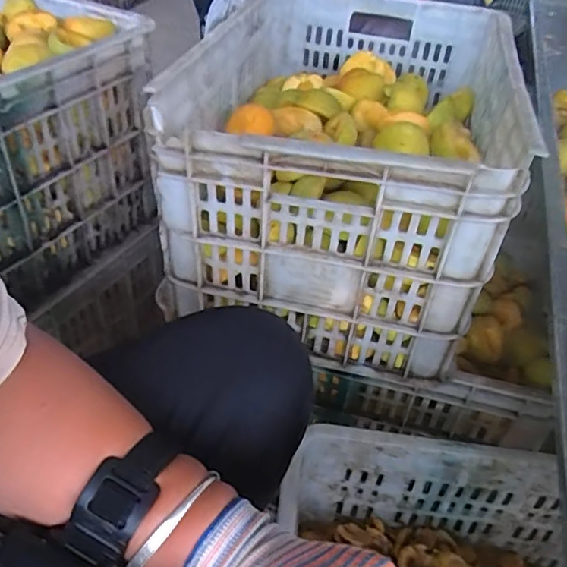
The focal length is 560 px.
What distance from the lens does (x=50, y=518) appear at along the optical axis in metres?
0.31

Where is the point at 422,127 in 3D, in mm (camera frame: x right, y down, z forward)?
(160, -178, 655)

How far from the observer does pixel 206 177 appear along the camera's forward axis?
0.52 m

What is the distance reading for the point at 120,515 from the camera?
0.29 metres

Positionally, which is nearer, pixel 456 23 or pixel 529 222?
pixel 456 23

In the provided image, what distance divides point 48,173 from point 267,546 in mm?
513

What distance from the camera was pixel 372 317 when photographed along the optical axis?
0.60 metres

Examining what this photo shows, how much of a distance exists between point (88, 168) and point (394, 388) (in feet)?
1.54

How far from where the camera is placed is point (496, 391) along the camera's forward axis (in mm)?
662

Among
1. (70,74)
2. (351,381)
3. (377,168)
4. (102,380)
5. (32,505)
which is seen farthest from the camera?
(351,381)

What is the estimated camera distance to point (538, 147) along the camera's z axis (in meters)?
0.49

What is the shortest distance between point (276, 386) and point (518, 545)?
0.45 m

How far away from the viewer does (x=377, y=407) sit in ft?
2.46

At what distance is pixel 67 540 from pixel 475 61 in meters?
0.90

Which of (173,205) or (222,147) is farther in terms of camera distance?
(173,205)

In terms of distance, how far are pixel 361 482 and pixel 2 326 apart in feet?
1.50

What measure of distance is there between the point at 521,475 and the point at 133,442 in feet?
1.45

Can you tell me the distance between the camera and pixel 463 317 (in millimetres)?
585

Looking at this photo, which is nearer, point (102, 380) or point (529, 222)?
point (102, 380)

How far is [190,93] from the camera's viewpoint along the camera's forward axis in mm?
606

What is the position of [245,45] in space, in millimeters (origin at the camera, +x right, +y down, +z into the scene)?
(-49, -303, 732)

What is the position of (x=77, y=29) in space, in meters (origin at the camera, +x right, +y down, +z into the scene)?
(-0.248, -0.304, 0.688)

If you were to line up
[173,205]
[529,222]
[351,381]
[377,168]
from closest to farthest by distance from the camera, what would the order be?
[377,168], [173,205], [351,381], [529,222]
